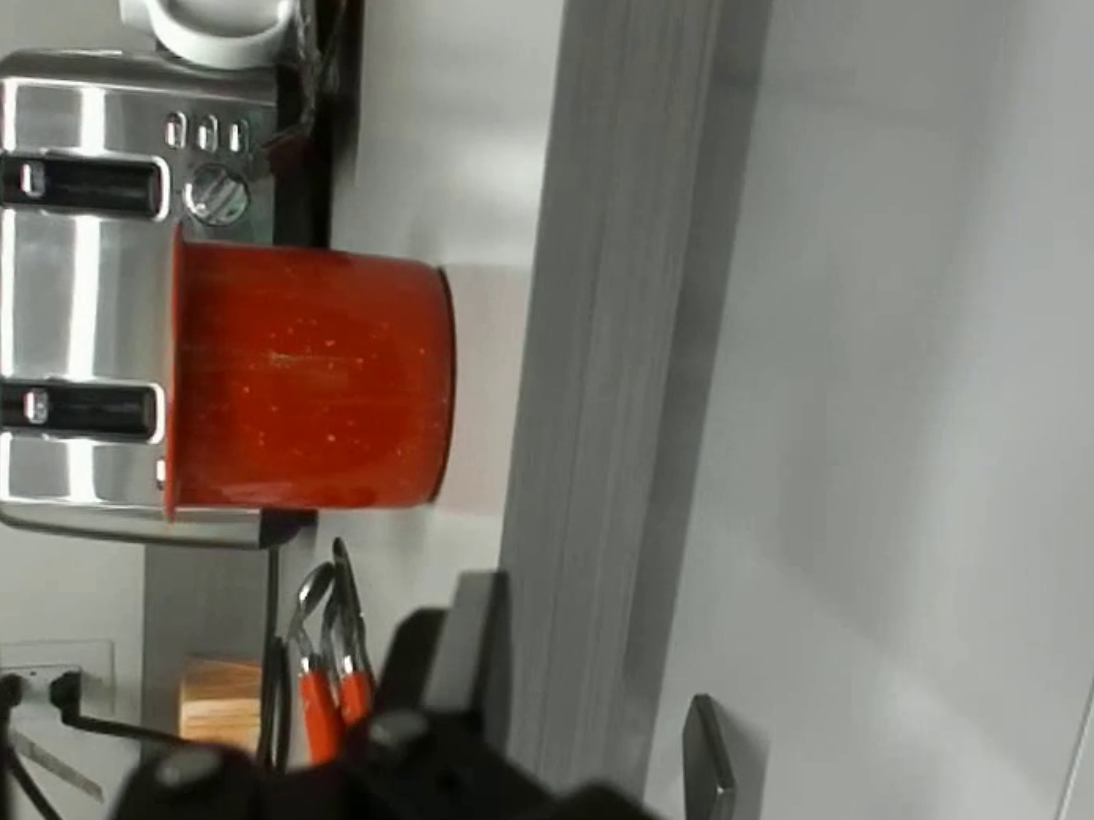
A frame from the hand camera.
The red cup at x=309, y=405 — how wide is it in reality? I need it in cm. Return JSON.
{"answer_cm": 7.6}
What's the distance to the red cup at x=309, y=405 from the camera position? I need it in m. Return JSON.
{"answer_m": 0.323}
